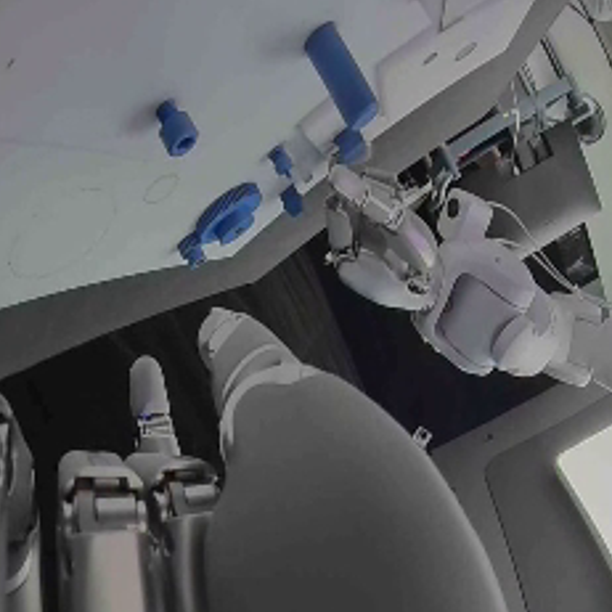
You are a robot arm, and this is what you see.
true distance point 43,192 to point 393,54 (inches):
8.9
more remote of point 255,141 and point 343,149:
point 343,149
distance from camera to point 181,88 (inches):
4.8
